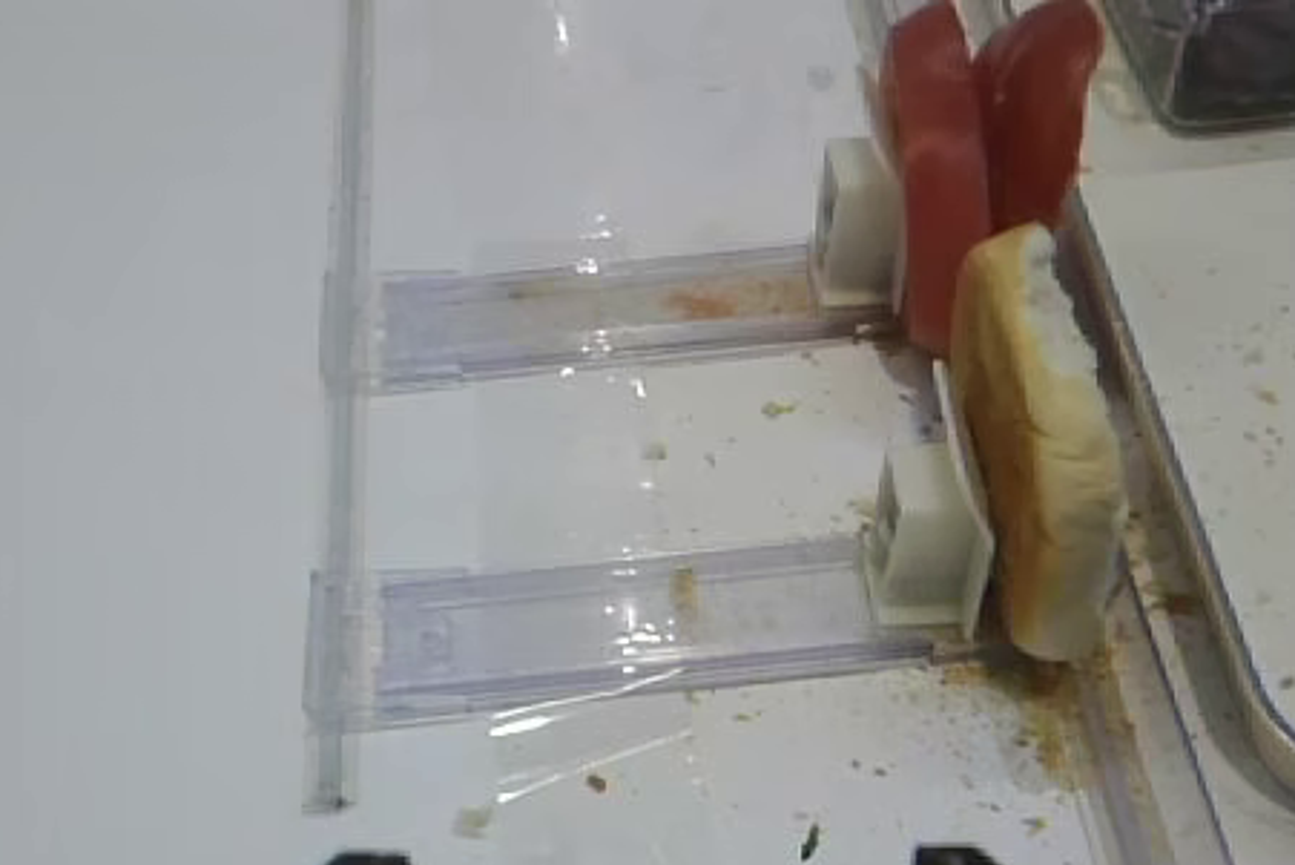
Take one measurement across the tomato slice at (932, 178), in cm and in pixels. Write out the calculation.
Actual size ≈ 1.9 cm
Opposite edges: (902, 181), (988, 173)
Apparent size = √((988 − 902)² + (181 − 173)²) = 86 px
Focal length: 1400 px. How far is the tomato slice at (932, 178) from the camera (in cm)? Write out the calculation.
Depth = focal length × actual size ÷ apparent size = 1400 × 1.9 ÷ 86 = 30.9 cm
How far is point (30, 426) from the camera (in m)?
0.37
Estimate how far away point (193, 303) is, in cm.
39.5
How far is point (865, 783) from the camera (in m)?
0.30
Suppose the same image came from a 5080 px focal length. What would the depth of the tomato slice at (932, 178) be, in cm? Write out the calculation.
Depth = focal length × actual size ÷ apparent size = 5080 × 1.9 ÷ 86 = 112.2 cm
